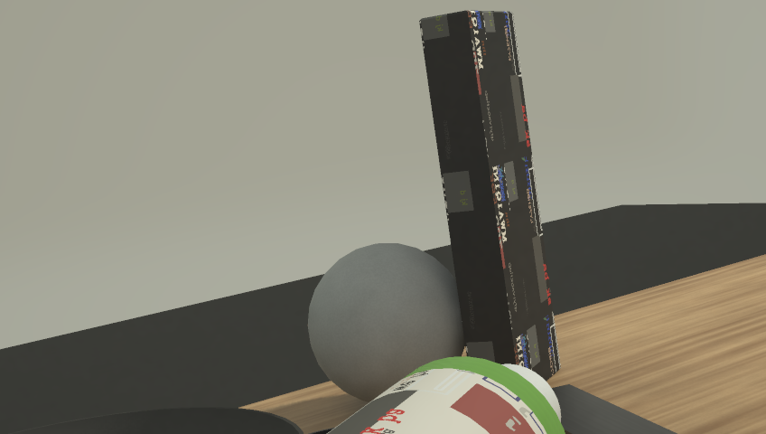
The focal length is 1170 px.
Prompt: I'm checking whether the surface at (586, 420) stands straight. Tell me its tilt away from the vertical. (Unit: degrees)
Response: about 90°

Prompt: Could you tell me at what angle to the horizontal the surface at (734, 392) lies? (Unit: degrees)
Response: about 0°

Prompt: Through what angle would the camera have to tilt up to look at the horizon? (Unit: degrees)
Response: about 5°

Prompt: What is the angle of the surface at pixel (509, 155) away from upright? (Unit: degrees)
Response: about 0°

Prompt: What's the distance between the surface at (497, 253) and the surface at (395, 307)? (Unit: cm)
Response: about 4.5 centimetres

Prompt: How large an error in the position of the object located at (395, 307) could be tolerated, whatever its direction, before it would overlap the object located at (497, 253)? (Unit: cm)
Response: about 0.4 centimetres

